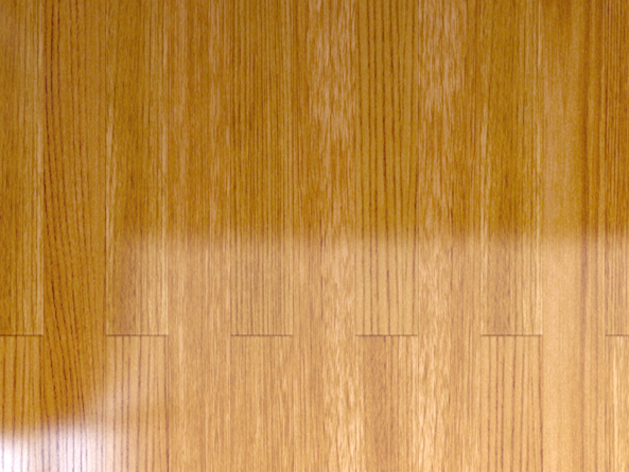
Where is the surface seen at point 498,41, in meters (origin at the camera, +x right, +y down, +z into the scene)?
(0.08, -0.08, 0.39)

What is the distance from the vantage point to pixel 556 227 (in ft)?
1.27

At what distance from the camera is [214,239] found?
0.40 metres

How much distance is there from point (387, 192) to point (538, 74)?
3.1 inches

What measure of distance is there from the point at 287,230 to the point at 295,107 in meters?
0.05

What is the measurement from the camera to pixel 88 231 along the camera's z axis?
1.31 ft

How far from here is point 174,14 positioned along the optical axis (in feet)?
1.30

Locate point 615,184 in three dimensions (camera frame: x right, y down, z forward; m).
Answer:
(0.13, -0.02, 0.38)

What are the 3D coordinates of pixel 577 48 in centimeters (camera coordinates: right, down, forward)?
(11, -8, 39)

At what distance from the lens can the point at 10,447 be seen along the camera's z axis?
40 cm

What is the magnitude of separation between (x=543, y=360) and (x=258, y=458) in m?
0.13

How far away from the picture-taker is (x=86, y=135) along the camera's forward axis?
40 centimetres

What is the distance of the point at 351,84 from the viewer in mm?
392

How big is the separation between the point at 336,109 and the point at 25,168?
132 mm

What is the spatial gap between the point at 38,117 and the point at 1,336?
9 cm

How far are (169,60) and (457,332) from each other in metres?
0.17

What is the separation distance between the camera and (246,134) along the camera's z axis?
1.30 feet

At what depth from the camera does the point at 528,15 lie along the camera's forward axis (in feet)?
1.27
